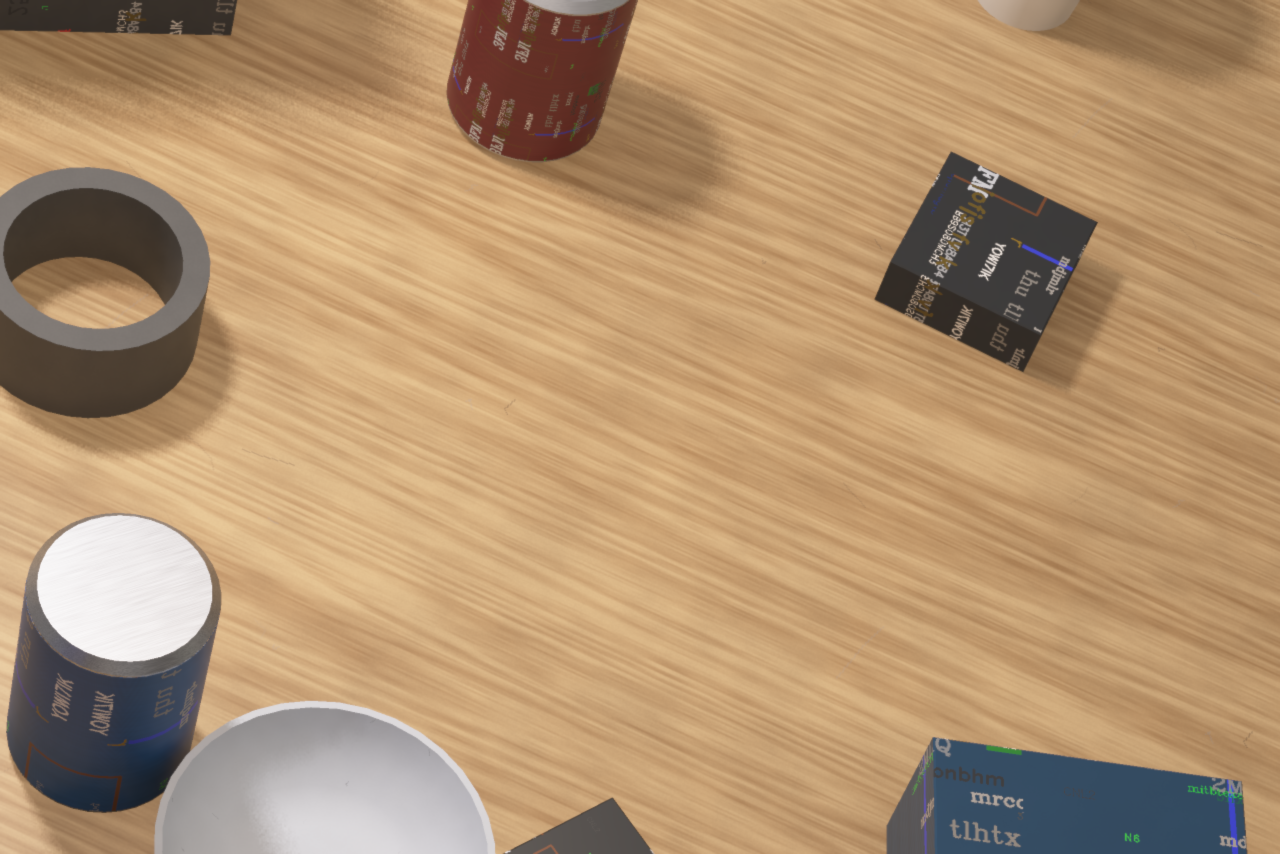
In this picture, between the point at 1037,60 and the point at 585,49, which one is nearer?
the point at 585,49

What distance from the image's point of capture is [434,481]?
62.56 inches

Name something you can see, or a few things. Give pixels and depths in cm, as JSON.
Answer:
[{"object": "can", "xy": [111, 661], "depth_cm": 137.3}]

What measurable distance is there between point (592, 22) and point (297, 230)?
16.3 centimetres

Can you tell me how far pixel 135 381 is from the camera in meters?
1.56

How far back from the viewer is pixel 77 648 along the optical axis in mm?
1373

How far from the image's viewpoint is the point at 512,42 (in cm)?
164.4

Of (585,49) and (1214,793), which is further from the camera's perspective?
(585,49)

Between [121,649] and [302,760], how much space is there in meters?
0.13

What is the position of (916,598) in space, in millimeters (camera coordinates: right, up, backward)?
(121, -75, -1606)

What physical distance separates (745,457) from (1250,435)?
0.806 ft

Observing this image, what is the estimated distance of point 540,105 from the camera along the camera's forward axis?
5.480 ft

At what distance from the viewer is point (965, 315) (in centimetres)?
168.3

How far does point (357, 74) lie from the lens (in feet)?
5.63

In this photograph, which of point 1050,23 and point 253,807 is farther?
point 1050,23

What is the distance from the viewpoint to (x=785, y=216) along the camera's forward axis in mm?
1721

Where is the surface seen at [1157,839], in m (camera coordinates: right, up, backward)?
(0.207, -0.165, -1.469)

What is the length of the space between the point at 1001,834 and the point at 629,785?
0.529 ft
